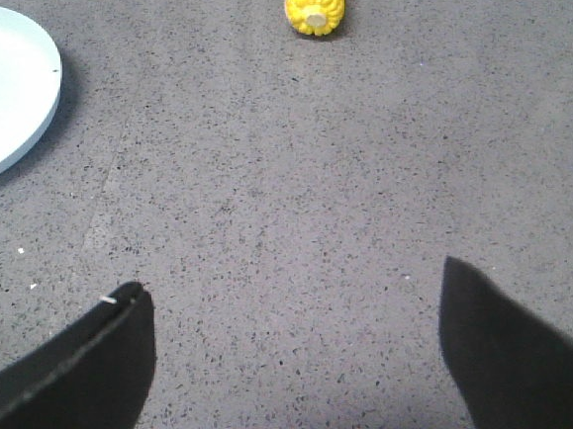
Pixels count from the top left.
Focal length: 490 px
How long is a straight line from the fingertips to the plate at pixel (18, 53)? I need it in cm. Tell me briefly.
The gap from the gripper tips to the plate at pixel (18, 53) is around 39.1 centimetres.
